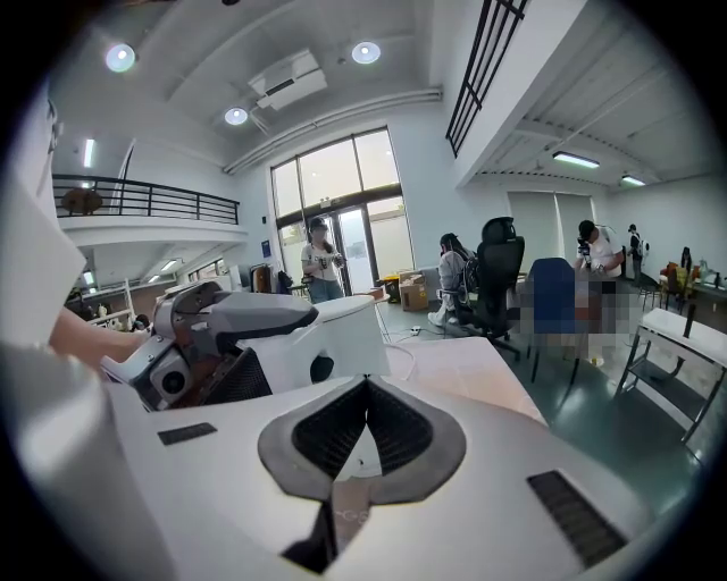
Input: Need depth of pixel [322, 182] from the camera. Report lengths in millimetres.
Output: That's 3933 millimetres.
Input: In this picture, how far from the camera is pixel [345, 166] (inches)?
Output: Looks like 148.2 inches.
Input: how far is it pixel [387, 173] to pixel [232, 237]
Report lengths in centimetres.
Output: That's roughly 439.3 centimetres.
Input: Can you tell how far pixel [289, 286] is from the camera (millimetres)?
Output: 4070 millimetres, roughly.
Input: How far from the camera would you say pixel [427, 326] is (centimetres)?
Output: The camera is 235.3 centimetres from pixel [427, 326].
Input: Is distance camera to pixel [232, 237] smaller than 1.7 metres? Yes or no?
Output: no
